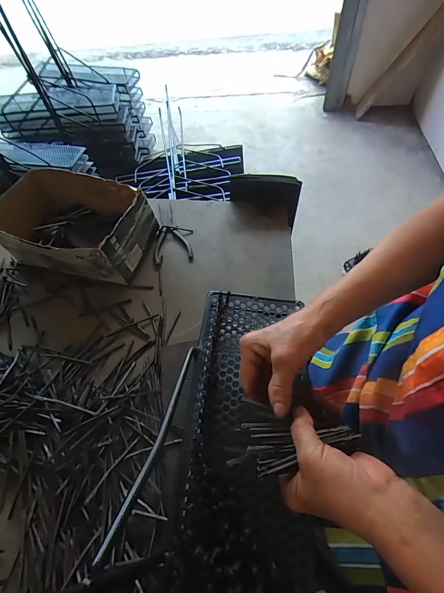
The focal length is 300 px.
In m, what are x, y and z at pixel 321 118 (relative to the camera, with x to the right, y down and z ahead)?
(0.648, -1.159, 1.934)

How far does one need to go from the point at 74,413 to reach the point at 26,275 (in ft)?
1.157

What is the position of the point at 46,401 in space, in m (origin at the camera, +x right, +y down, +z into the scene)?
(-0.265, 0.159, 0.449)

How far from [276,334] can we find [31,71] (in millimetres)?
1668

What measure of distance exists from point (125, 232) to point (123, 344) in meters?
0.203

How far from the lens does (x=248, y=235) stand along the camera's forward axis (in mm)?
638

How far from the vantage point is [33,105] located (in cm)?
161.8

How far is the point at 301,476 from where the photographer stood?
0.258 metres

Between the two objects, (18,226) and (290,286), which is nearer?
(290,286)

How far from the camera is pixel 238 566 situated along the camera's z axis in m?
0.256

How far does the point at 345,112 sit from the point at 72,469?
2.338m

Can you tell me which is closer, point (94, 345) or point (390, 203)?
point (94, 345)

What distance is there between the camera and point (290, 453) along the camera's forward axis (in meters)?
0.276

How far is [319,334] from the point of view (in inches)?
12.01

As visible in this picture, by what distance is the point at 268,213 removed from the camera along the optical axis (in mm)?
680

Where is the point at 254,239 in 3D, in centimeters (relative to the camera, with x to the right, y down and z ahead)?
(7.0, -12.1, 63.2)

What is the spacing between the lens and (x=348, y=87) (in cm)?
180.4

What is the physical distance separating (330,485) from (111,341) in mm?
408

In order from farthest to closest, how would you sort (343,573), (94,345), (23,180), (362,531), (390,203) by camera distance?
(390,203)
(23,180)
(94,345)
(343,573)
(362,531)

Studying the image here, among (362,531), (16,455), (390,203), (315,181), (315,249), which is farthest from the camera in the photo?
(315,181)

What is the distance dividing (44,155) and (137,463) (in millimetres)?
1457

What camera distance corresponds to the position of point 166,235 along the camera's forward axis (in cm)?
65.4

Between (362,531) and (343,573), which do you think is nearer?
(362,531)
